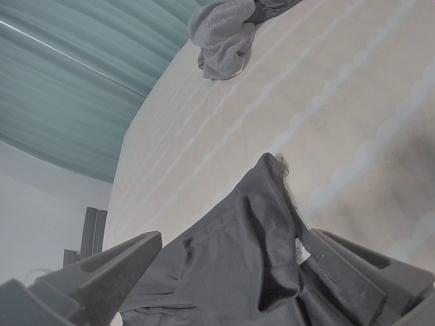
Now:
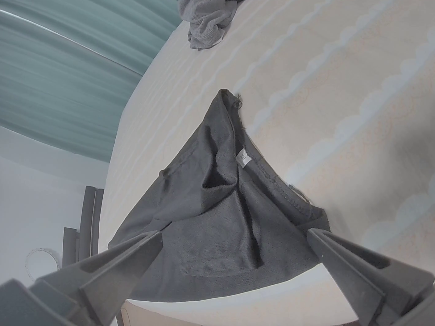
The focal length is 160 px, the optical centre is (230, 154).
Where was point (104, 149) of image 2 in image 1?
[106, 170]
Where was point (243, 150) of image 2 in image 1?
[298, 242]
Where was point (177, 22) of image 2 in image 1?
[182, 43]
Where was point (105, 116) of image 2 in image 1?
[107, 137]
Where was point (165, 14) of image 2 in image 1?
[168, 34]
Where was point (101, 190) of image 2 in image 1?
[102, 212]
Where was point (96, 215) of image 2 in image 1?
[97, 237]
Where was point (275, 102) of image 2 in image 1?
[339, 180]
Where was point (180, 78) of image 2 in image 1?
[192, 113]
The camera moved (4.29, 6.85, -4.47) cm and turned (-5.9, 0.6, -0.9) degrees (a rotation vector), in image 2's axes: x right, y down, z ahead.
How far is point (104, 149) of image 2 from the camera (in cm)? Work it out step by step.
Match in image 1: (106, 170)
Lens distortion: too large to triangulate
Depth ≈ 207.6 cm
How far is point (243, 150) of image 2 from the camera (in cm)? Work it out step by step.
Match in image 1: (298, 242)
Lens distortion: too large to triangulate
Depth ≈ 17.5 cm
